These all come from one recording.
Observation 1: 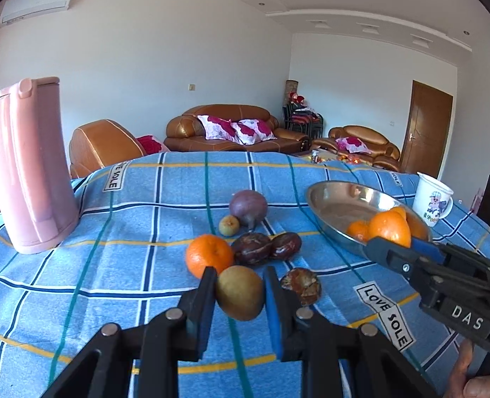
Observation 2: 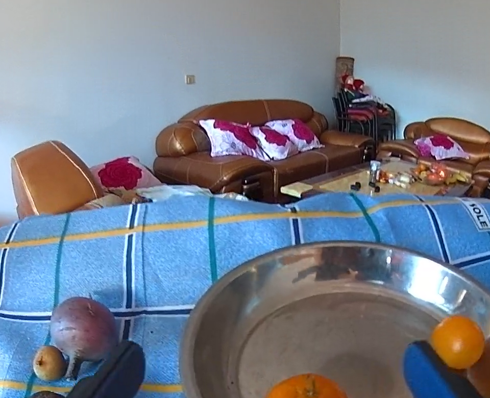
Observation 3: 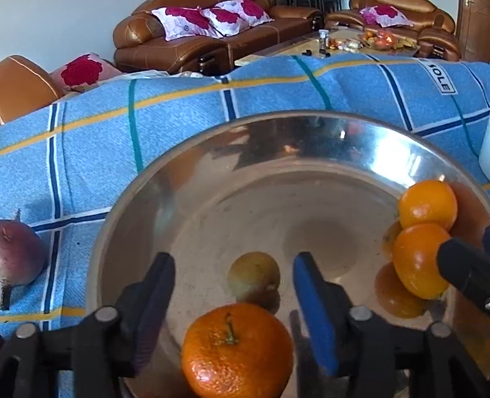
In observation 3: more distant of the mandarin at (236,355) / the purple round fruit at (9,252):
The purple round fruit
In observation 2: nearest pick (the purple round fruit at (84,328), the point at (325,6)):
The purple round fruit at (84,328)
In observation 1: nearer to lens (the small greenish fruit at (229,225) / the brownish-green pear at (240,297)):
The brownish-green pear
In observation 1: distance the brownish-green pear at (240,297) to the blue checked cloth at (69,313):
17 centimeters
